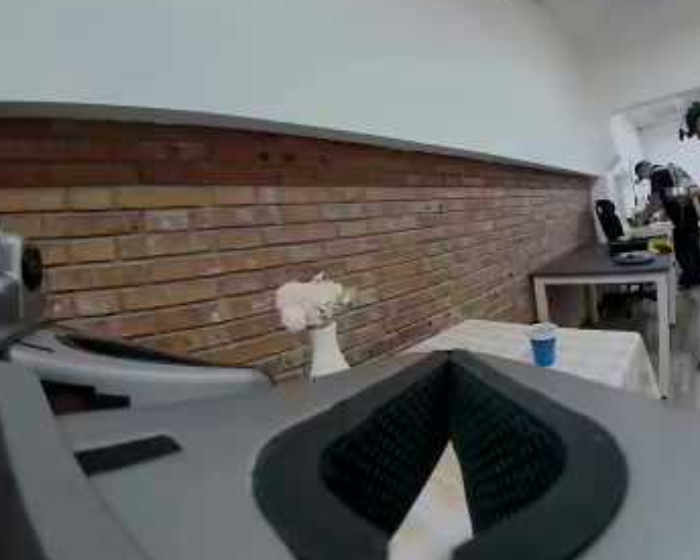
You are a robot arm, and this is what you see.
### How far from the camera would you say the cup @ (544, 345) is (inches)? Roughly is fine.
24 inches

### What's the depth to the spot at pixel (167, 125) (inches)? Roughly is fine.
29 inches

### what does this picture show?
a robot gripper's close-up view of a room with a brick wall, some flowers in a vase and a table with a cloth on it.

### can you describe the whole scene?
a grey and black gripper fills the bottom of the view, with a vase of pale flowers and a cloth-covered table holding a blue cup just beyond it. a brick wall with a white section above runs along the room. in the background on the right there's a dark-topped table and a person leaning over a work area.

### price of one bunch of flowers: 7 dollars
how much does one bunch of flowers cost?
7 dollars

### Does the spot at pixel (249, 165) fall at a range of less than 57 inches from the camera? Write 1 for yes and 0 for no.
1

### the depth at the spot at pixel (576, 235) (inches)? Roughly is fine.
85 inches

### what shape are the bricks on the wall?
long rectangles

